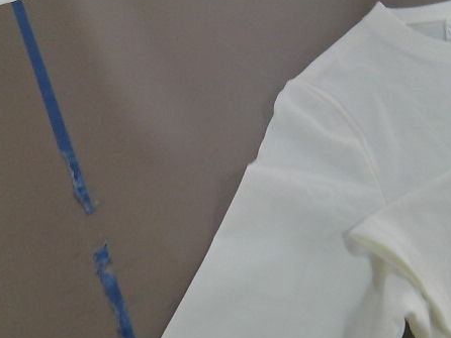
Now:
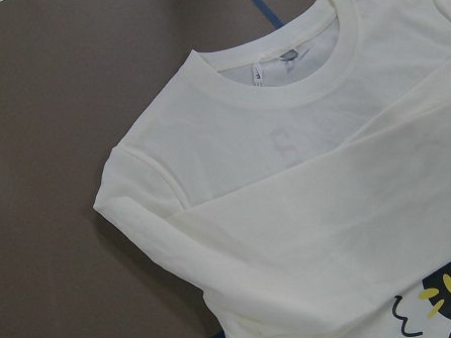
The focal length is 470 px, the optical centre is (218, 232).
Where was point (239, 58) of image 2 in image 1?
[429, 15]
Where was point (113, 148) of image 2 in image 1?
[289, 82]
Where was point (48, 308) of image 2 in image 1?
[200, 234]
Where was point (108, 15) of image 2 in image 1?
out of view
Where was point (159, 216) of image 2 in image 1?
[334, 156]
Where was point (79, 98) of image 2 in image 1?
[251, 37]
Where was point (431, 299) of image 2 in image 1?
out of view
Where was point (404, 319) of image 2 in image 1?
out of view
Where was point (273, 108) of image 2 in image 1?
out of view
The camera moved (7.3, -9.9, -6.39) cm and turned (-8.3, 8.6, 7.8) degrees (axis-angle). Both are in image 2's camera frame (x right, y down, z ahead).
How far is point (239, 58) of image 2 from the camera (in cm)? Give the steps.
Same point in image 1: (429, 15)
Lens distortion: small
Corrected for the turn = (429, 15) rotated by (8.3, -8.6, -7.8) degrees = (327, -84)
Parallax in y = -84 − 58 = -142 px
Pixels from centre = -84 − 232 = -316 px
Depth = (focal length × move down − pixels from centre × move ahead) / parallax = (470 × (-9.9) − (-316) × (-6.39)) / (-142) = (-4653 − 2019.24) / (-142) = -6672.24 / (-142) = 47.0 cm
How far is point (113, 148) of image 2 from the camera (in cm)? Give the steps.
Same point in image 1: (289, 82)
Lens distortion: small
Corrected for the turn = (289, 82) rotated by (8.3, -8.6, -7.8) degrees = (193, 1)
Parallax in y = 1 − 148 = -147 px
Pixels from centre = 1 − 232 = -231 px
Depth = (focal length × move down − pixels from centre × move ahead) / parallax = (470 × (-9.9) − (-231) × (-6.39)) / (-147) = (-4653 − 1476.09) / (-147) = -6129.09 / (-147) = 41.7 cm
